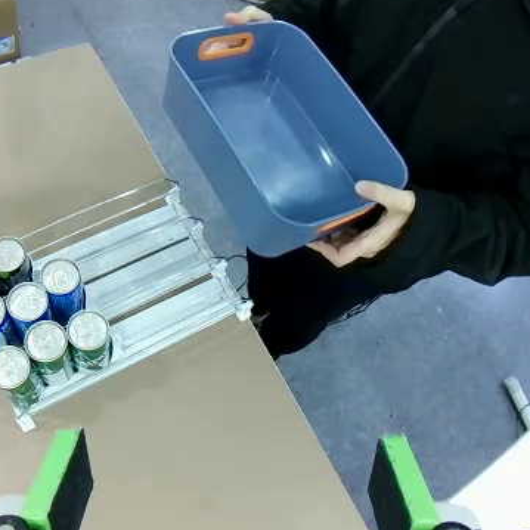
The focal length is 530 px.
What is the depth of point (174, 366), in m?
0.77
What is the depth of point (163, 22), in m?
2.25
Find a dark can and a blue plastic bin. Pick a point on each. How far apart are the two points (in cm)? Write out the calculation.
Dark can: at (90, 332), depth ≈ 62.2 cm
Blue plastic bin: at (276, 130), depth ≈ 68.2 cm
Difference across the image ≈ 35.2 cm
Depth difference = 68.2 - 62.2 = 6.0 cm
Total distance = sqrt(difference across the image^2 + depth difference^2) = sqrt(35.2^2 + 6.0^2) = 35.7 cm
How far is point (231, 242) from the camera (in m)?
1.89
